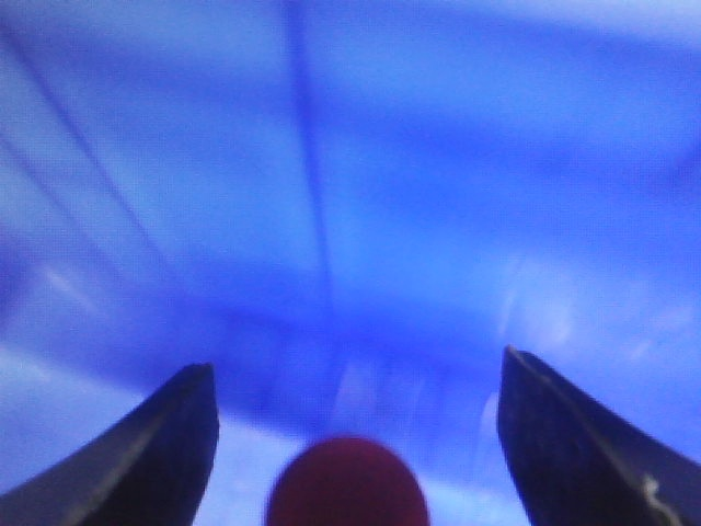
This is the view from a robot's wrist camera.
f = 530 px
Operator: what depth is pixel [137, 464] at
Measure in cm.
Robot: Roughly 7.9 centimetres
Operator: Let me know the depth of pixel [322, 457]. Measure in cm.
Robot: Roughly 14.2 centimetres
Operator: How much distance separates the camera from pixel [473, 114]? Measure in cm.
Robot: Roughly 9.9 centimetres
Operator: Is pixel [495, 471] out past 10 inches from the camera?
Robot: Nope
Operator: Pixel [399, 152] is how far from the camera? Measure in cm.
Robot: Roughly 11.1 centimetres
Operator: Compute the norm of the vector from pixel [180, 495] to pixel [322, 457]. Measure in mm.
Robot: Roughly 53 millimetres
